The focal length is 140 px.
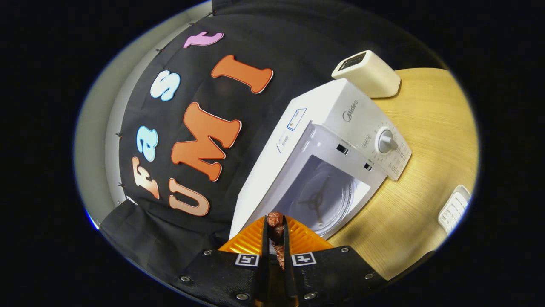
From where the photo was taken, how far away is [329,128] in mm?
143

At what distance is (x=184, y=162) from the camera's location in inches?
24.16

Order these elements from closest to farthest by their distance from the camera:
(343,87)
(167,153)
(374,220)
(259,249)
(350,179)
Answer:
(259,249)
(343,87)
(374,220)
(350,179)
(167,153)

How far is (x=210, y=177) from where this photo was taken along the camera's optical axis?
662 mm

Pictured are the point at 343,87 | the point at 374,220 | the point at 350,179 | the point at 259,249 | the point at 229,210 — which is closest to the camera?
the point at 259,249

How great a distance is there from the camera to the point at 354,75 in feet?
0.94

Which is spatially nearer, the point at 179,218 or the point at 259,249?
the point at 259,249

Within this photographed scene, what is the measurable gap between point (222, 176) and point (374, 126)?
68.9 centimetres

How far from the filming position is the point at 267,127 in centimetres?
62.6

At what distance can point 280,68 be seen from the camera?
536 millimetres

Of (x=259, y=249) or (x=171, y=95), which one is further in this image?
(x=171, y=95)

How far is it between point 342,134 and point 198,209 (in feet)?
3.08

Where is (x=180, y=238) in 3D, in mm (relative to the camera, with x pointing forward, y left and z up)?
(673, 715, -719)

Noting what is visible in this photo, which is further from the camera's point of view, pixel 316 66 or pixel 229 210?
pixel 229 210

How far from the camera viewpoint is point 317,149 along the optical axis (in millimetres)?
179

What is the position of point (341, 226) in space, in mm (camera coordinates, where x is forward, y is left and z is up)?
(271, -173, -202)

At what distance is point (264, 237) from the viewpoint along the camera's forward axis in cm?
9.0

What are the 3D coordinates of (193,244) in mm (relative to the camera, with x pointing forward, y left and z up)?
(681, 607, -752)

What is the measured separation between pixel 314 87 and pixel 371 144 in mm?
569

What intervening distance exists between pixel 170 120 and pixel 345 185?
2.715ft

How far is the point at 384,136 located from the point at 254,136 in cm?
55.0

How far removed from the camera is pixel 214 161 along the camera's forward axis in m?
0.64

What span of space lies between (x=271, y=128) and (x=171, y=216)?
106.6cm
